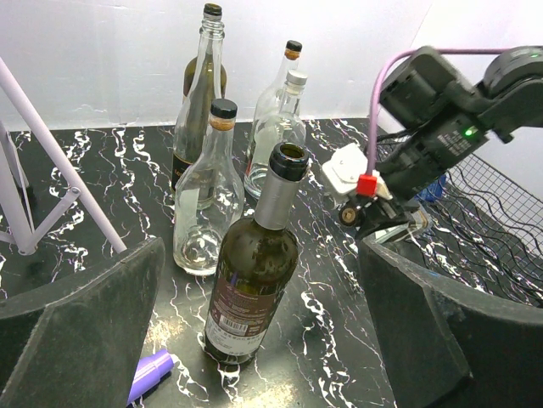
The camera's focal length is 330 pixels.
- Which is at a greater distance from the camera, the surface at (365, 365) or the surface at (42, 56)?
- The surface at (42, 56).
- How far is the surface at (475, 227) located from the surface at (365, 365)?
- 19 inches.
- Tell me whether the surface at (14, 308) is closer to the camera than the surface at (475, 227).
- Yes.
- distance from camera to the surface at (75, 280)?
- 4 inches.
- Estimate, in the real 3D scene, the distance from the surface at (272, 25) to the surface at (42, 56).
- 18 inches.
- Is it more than 71 inches from the camera to the surface at (458, 24)?
- No.
- Find the real distance, not the image one, between the surface at (75, 280) and the surface at (14, 308).
- 1 inch.
